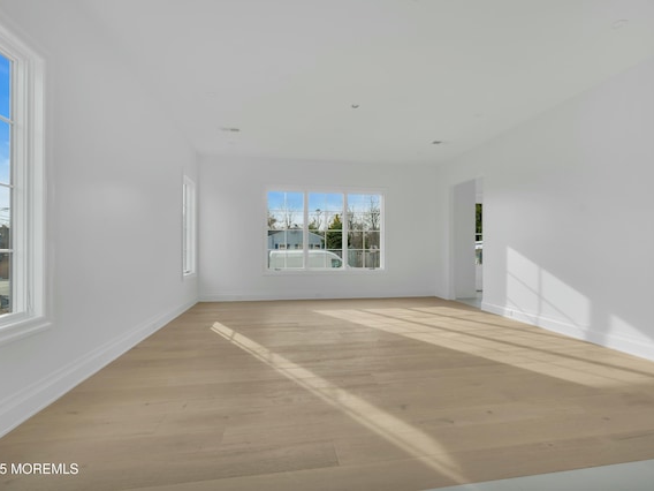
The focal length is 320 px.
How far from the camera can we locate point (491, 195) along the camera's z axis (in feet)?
16.8

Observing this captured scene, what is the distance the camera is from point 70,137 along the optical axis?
2335mm

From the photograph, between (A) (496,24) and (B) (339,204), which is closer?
(A) (496,24)

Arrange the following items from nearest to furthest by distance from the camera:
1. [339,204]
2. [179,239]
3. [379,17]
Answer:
[379,17], [179,239], [339,204]

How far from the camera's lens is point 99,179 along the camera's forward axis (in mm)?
2721

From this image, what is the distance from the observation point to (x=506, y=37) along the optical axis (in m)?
2.66

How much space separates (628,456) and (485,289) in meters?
3.97

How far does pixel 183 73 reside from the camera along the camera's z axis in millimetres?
3296

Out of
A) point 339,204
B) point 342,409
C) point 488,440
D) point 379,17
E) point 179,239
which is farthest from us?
point 339,204

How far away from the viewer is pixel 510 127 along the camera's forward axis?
464 cm

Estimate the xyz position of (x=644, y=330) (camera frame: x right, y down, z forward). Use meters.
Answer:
(3.01, 0.80, 2.97)

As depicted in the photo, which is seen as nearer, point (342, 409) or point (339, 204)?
point (342, 409)

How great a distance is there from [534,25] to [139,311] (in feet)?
14.9

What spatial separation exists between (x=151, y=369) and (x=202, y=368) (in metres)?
0.41

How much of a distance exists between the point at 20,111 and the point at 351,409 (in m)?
2.72

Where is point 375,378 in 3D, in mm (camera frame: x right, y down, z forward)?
(387, 1046, 2509)

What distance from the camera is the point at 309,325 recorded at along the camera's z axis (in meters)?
4.29

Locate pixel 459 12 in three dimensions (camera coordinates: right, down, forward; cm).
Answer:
(100, -175, 238)

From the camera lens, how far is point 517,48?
9.21 feet

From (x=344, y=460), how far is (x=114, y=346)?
2.44m

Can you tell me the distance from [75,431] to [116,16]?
291 cm

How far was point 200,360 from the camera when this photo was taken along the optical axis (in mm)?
2974

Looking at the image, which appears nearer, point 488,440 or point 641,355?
point 488,440
